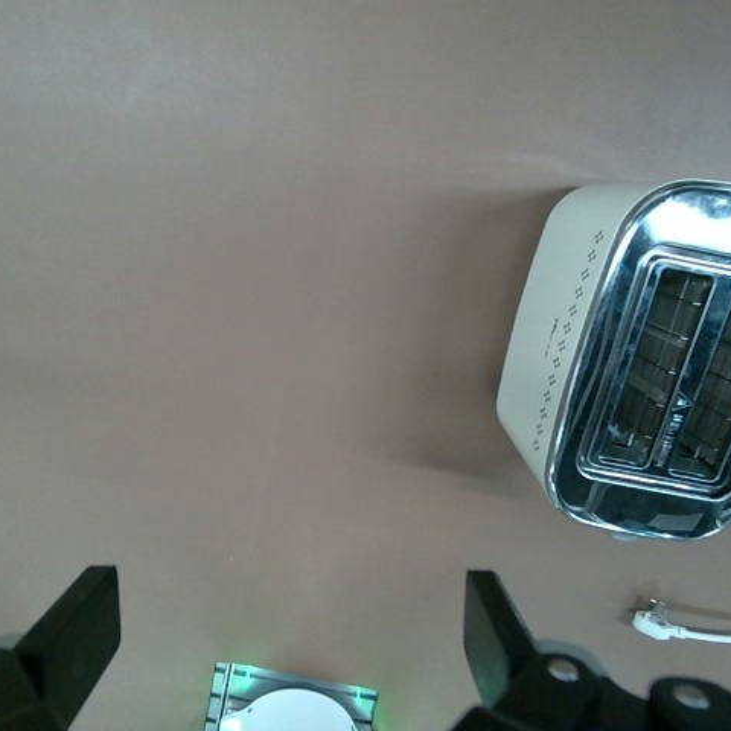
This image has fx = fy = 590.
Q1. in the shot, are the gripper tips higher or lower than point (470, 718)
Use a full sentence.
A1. The gripper tips are higher in the shot.

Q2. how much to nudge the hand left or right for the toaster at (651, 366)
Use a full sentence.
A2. Laterally, the toaster at (651, 366) lies away from the gripper tips by 24.4 centimeters to the right.

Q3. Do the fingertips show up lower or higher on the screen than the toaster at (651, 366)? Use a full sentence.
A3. The fingertips are lower in the picture.

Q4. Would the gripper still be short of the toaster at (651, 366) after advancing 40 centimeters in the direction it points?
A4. no

